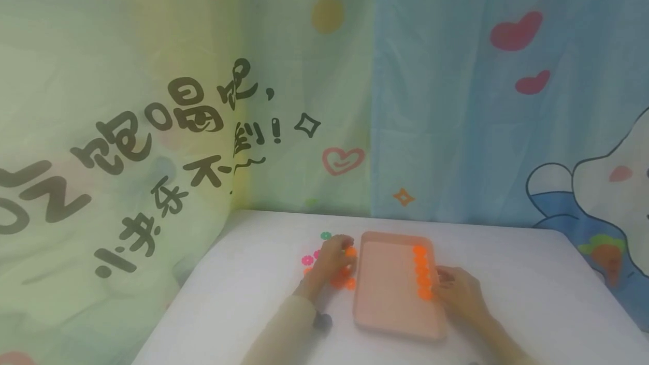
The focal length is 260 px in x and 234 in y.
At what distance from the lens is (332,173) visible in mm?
767

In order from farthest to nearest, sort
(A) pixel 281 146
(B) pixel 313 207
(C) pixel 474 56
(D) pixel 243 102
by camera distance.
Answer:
(B) pixel 313 207
(A) pixel 281 146
(D) pixel 243 102
(C) pixel 474 56

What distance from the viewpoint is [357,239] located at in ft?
2.306

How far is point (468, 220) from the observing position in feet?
2.596

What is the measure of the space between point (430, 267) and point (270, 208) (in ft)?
1.781

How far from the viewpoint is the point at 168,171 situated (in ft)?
1.891

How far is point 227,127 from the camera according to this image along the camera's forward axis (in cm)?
59.4

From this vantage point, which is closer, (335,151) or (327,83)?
(327,83)

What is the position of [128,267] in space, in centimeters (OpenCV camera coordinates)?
(-38.4, 18.5, 49.1)

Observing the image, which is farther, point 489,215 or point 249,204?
point 249,204

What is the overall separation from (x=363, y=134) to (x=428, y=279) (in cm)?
43.1

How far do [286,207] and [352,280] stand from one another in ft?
1.236

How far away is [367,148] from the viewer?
69.2cm

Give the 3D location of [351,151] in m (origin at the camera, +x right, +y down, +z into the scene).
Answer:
(0.074, -0.094, 0.705)

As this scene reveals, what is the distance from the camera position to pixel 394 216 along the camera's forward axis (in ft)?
2.648

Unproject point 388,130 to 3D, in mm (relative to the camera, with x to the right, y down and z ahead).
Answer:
(154, -142, 626)

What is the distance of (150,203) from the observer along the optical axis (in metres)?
0.534

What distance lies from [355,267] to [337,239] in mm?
101

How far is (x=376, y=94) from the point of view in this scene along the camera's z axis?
57.7 cm

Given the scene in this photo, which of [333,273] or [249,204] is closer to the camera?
[333,273]

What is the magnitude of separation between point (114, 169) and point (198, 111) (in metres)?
0.204

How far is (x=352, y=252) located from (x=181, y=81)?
0.582m

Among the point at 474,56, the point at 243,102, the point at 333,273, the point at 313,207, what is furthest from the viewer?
the point at 313,207
